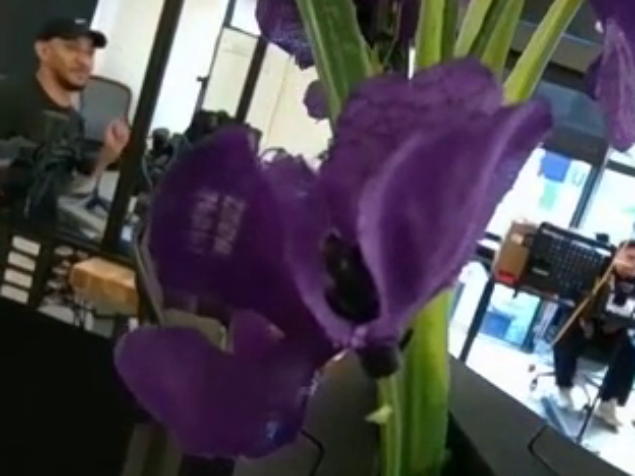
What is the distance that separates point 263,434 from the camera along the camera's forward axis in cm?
7.4

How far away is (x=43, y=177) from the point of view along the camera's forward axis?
5.578 feet

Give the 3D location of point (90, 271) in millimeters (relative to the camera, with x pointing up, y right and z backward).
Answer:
(-76, -511, -1508)

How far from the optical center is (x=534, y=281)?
3582 millimetres

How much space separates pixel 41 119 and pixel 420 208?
1.803 metres

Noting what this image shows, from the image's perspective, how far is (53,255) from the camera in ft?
5.276

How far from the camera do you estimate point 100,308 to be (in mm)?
1513

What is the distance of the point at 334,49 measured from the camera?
0.264 feet

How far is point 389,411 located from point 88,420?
1.600 meters

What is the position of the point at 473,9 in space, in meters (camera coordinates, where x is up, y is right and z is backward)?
(0.030, 0.020, -0.086)

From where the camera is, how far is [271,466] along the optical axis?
0.211 feet

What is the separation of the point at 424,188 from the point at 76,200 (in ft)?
6.067

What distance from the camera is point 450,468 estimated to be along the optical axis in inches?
2.97

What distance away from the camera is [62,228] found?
165.3 cm

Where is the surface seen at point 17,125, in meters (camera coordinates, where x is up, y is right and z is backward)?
(0.285, -0.757, -1.704)
